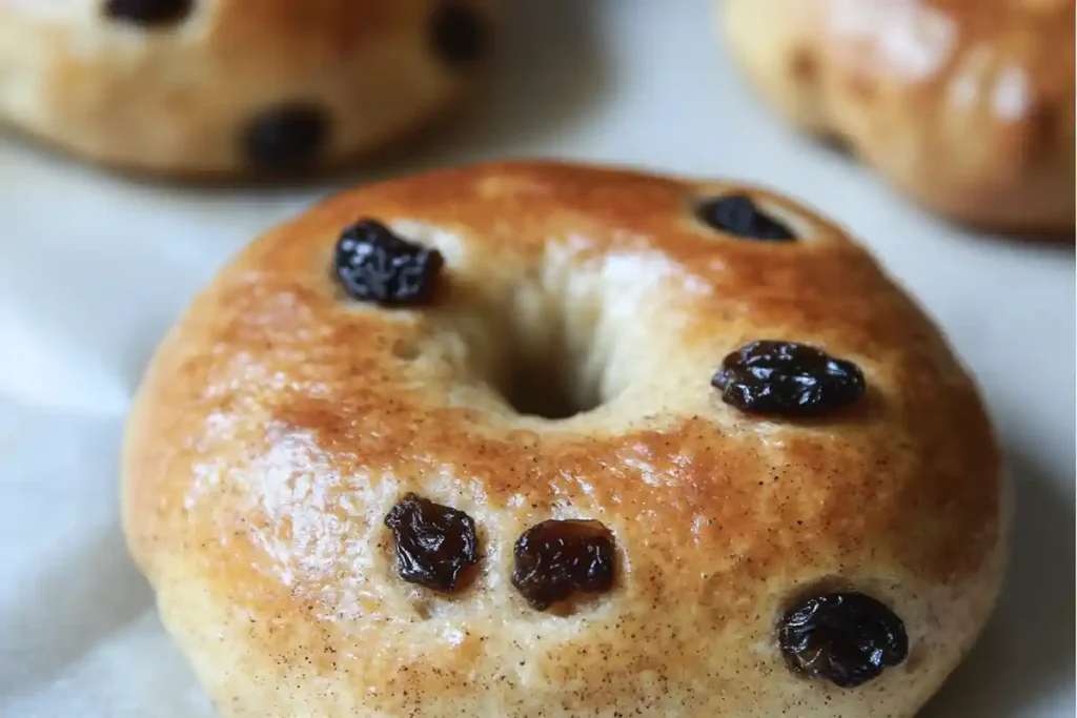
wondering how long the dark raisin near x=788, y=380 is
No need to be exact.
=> about 16 mm
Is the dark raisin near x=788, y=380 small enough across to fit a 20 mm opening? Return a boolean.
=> true
